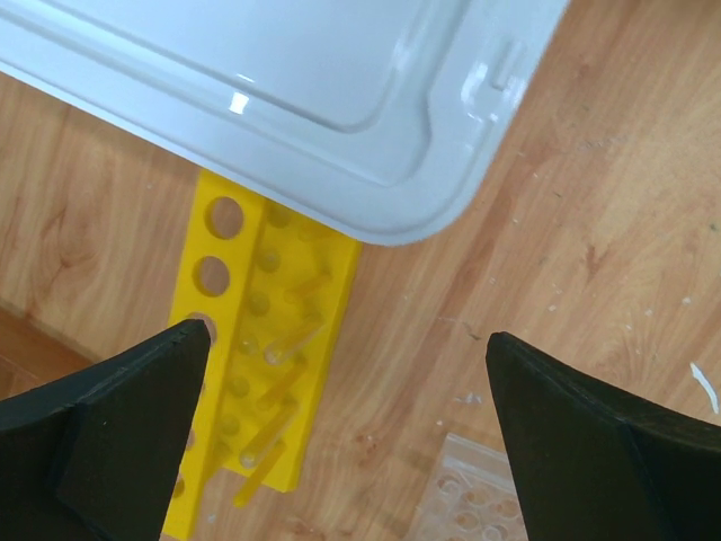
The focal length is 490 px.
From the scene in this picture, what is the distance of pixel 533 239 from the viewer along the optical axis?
30.4 cm

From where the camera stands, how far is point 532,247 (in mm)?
304

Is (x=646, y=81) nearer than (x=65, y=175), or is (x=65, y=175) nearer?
(x=646, y=81)

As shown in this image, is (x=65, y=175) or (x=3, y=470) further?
(x=65, y=175)

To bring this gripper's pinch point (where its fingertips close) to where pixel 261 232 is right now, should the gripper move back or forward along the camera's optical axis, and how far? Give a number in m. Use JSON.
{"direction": "forward", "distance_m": 0.102}

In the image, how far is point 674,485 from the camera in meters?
0.06

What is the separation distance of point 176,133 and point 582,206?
233 mm

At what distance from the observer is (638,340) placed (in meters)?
0.30

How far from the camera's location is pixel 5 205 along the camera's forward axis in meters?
0.38

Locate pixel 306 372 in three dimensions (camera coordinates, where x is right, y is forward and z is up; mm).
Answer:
(-37, 333, -70)

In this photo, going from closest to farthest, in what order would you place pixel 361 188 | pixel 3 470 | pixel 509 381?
1. pixel 3 470
2. pixel 509 381
3. pixel 361 188

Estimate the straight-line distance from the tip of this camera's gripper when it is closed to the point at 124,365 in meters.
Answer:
0.07

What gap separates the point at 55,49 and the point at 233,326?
14.4cm

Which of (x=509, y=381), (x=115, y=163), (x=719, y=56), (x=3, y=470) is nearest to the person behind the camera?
(x=3, y=470)

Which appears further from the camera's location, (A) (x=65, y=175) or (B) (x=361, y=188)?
(A) (x=65, y=175)

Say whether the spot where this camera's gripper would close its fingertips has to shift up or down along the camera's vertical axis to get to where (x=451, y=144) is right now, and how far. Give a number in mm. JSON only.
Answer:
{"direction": "up", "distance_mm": 62}

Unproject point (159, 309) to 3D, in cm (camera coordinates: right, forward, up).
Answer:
(-15.4, 36.7, -3.0)

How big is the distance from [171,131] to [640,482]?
0.18 metres

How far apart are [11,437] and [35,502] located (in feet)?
0.04

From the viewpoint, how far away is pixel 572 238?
0.30m

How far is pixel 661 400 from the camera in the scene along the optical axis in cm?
30.0

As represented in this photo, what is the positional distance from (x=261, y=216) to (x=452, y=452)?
204 mm

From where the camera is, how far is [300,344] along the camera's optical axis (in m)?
0.29

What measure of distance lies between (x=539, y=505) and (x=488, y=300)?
0.21 metres

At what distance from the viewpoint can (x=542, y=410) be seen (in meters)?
0.11

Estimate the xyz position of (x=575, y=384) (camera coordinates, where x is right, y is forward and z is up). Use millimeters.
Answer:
(44, 100, -23)

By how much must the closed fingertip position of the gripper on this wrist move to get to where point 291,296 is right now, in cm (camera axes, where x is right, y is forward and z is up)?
(-4.1, 17.2, 0.2)
